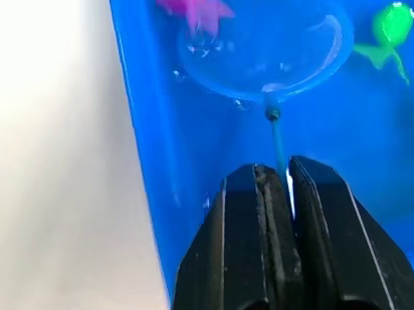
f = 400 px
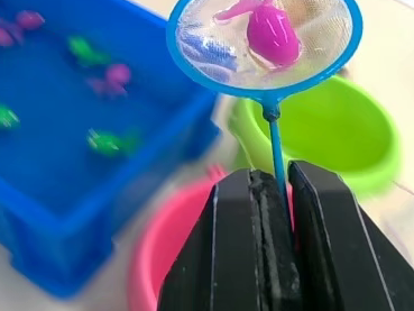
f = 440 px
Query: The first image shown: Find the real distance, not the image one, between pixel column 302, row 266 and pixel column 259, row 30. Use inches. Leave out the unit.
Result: 4.5
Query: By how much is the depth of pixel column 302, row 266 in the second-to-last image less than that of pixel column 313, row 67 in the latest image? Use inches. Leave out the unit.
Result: 3.4
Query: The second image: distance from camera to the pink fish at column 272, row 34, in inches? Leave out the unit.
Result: 6.4
